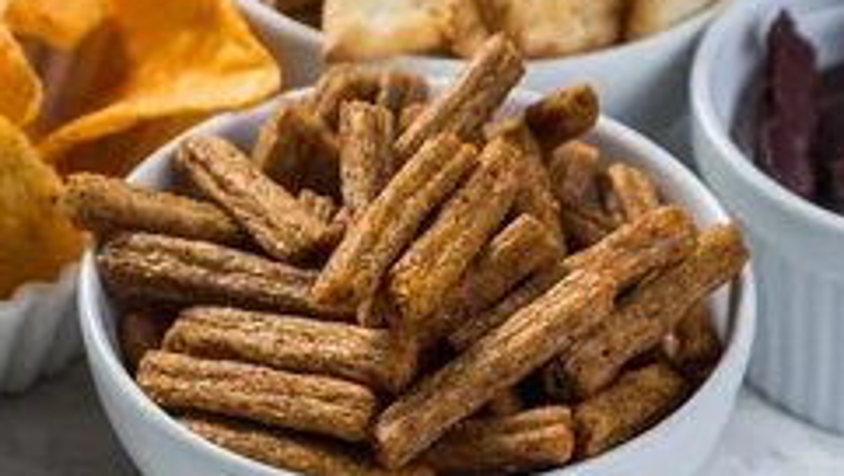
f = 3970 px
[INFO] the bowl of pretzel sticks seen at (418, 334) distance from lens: 60.1 cm.
